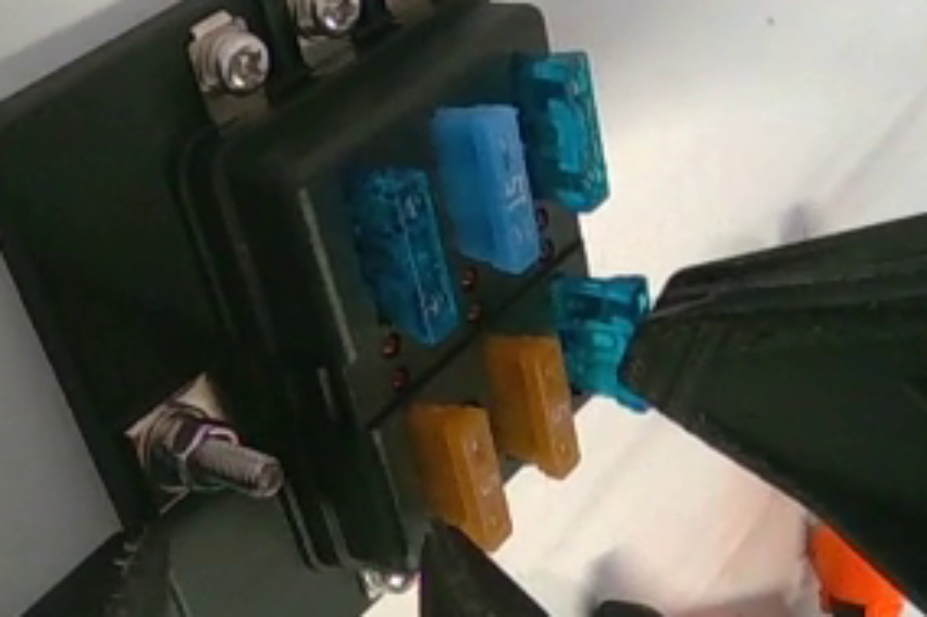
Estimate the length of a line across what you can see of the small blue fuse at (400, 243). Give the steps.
Actual size ≈ 2.0 cm
Endpoints: (382, 167), (425, 345)
Apparent size = √((425 - 382)² + (345 - 167)²) = 183 px
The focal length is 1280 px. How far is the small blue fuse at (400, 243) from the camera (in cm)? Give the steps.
Depth = focal length · actual size / apparent size = 1280 · 2.0 / 183 = 14.0 cm
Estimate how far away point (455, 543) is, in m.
0.135
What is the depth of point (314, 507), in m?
0.155
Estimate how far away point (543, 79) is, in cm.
14.9
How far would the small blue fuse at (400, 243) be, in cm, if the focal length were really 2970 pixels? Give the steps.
Depth = focal length · actual size / apparent size = 2970 · 2.0 / 183 = 32.5 cm
